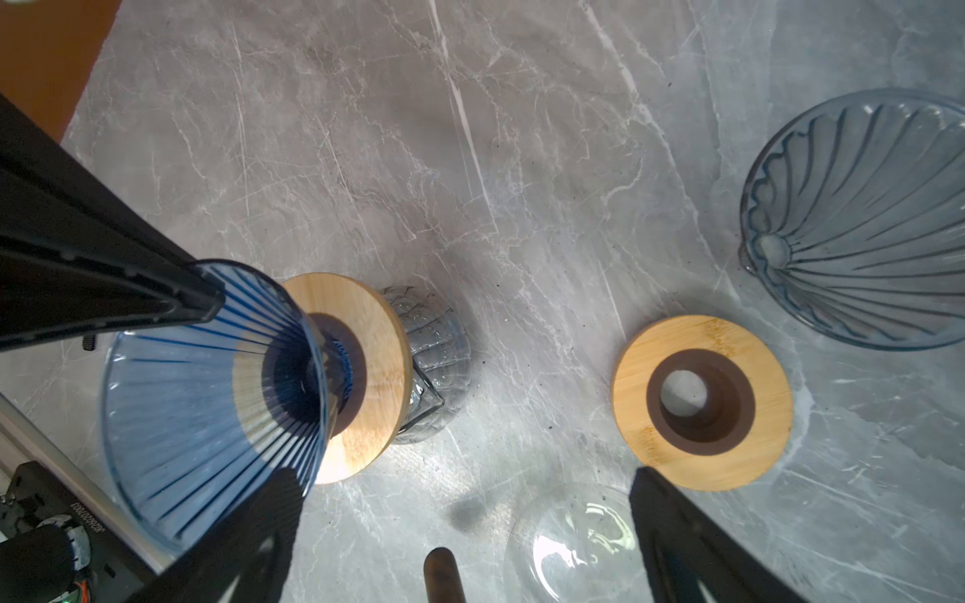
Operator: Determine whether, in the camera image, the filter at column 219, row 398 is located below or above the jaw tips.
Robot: above
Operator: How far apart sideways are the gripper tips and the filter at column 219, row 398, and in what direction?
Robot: left 110mm
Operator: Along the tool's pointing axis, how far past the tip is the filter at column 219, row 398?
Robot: 54mm
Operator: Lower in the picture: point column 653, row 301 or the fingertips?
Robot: the fingertips
